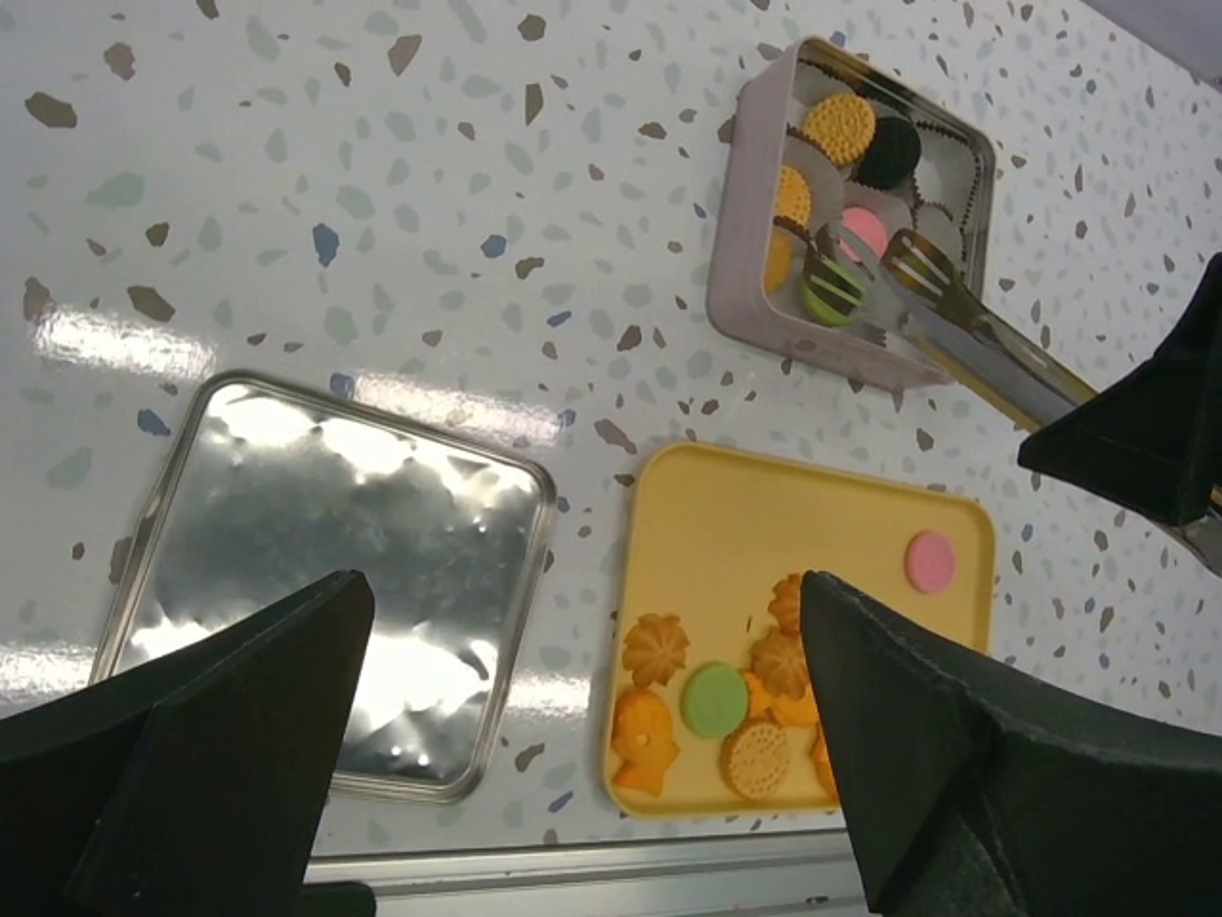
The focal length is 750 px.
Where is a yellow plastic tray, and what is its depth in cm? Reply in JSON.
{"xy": [728, 520], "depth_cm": 47.0}
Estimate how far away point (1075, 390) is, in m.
0.33
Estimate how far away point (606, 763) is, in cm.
41.7
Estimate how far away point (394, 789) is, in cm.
37.5
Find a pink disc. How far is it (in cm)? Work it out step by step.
Position in the image: (930, 554)
Edges: (930, 532), (930, 593)
Span in pixels = 593 - 532 = 61 px
Physical span ≈ 4.4 cm
Distance = focal length · physical span / span in pixels = 750 · 4.4 / 61 = 54.1 cm
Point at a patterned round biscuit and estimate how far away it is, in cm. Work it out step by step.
Position in the image: (842, 123)
Edges: (821, 148), (865, 104)
Span in pixels = √((865 - 821)² + (148 - 104)²) = 62 px
Physical span ≈ 4.0 cm
Distance = focal length · physical span / span in pixels = 750 · 4.0 / 62 = 48.4 cm
